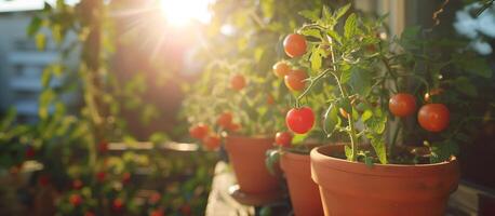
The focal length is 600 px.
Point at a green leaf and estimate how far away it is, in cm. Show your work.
Pixel: (331, 119)
Endpoints: (328, 135), (333, 104)
Size in the image = sqrt((333 - 328)^2 + (135 - 104)^2) = 31 px
Actual size ≈ 4.3 cm
Depth = focal length * actual size / size in the image = 600 * 4.3 / 31 = 83.2 cm
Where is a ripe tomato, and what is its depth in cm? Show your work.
Pixel: (433, 117)
Endpoints: (417, 117), (449, 117)
Size in the image = 449 - 417 = 32 px
Actual size ≈ 4.5 cm
Depth = focal length * actual size / size in the image = 600 * 4.5 / 32 = 84.4 cm
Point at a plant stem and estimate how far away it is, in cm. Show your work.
Pixel: (345, 96)
Endpoints: (329, 37), (355, 160)
Size in the image = sqrt((355 - 329)^2 + (160 - 37)^2) = 126 px
Actual size ≈ 18.2 cm
Depth = focal length * actual size / size in the image = 600 * 18.2 / 126 = 86.7 cm
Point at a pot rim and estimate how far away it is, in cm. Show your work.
Pixel: (376, 166)
Endpoints: (311, 160), (456, 167)
Size in the image = sqrt((456 - 311)^2 + (167 - 160)^2) = 145 px
Actual size ≈ 20.6 cm
Depth = focal length * actual size / size in the image = 600 * 20.6 / 145 = 85.2 cm
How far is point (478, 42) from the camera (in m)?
1.264
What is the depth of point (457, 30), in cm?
132.5
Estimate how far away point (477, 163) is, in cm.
121.9
